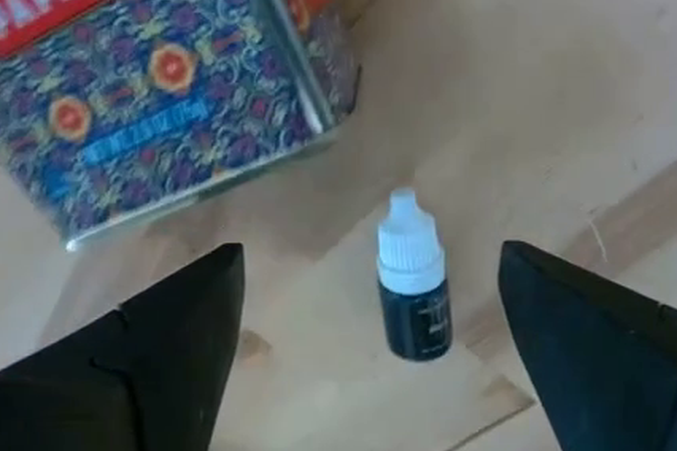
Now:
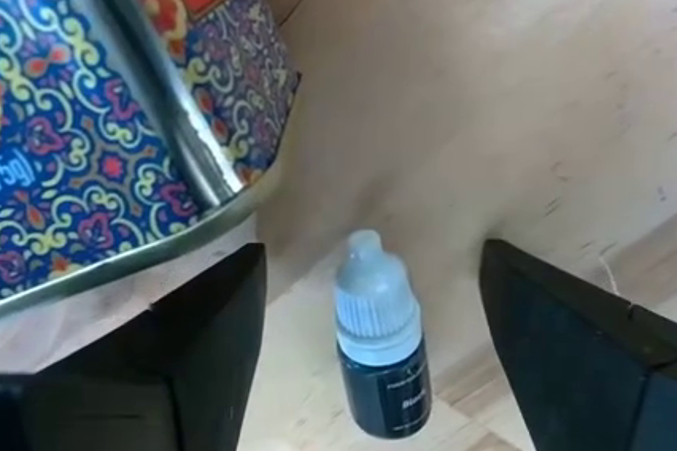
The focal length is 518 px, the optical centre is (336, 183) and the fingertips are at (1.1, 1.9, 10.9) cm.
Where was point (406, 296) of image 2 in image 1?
[434, 242]
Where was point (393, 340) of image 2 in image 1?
[422, 274]
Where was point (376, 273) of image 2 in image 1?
[411, 217]
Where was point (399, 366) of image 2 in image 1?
[427, 295]
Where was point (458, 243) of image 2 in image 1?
[474, 206]
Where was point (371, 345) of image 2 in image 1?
[404, 277]
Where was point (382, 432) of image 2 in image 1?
[410, 354]
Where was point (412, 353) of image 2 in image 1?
[437, 287]
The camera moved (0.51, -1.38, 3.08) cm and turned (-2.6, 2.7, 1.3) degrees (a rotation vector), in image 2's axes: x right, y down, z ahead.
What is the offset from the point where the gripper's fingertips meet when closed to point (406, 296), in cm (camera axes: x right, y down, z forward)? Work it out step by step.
Match in image 1: (434, 242)
Lens distortion: small
Corrected for the turn = (434, 242) rotated by (2.6, -2.7, -1.3) degrees = (410, 216)
Parallax in y = 216 - 296 = -80 px
Pixels from centre = 216 - 183 = 33 px
Depth = (focal length · move down - pixels from centre · move ahead) / parallax = (518 · (-1.38) - 33 · 3.08) / (-80) = (-714.84 - 101.64) / (-80) = -816.48 / (-80) = 10.2 cm
Right of the camera = (x - centre x) · depth / focal length = (406 - 336) · 10.2 / 518 = 1.4 cm
Down from the camera = (y - centre y) · depth / focal length = (296 - 183) · 10.2 / 518 = 2.2 cm
Offset = (right, down, depth) - fingertips = (1.4, 2.2, 10.2) - (1.1, 1.9, 10.9) = (0.3, 0.3, -0.7) cm
If I closed now, would that point be between the fingertips? yes
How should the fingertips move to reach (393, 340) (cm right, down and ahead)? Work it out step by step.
Match in image 1: (422, 274)
Lens distortion: small
Corrected for the turn = (422, 274) rotated by (2.6, -2.7, -1.3) degrees = (398, 248)
Parallax in y = 248 - 340 = -92 px
Pixels from centre = 248 - 183 = 65 px
Depth = (focal length · move down - pixels from centre · move ahead) / parallax = (518 · (-1.38) - 65 · 3.08) / (-92) = (-714.84 - 200.2) / (-92) = -915.04 / (-92) = 9.9 cm
Right of the camera = (x - centre x) · depth / focal length = (393 - 336) · 9.9 / 518 = 1.1 cm
Down from the camera = (y - centre y) · depth / focal length = (340 - 183) · 9.9 / 518 = 3.0 cm
Offset = (right, down, depth) - fingertips = (1.1, 3.0, 9.9) - (1.1, 1.9, 10.9) = (0.0, 1.1, -1.0) cm
If I closed now, would that point be between the fingertips? yes
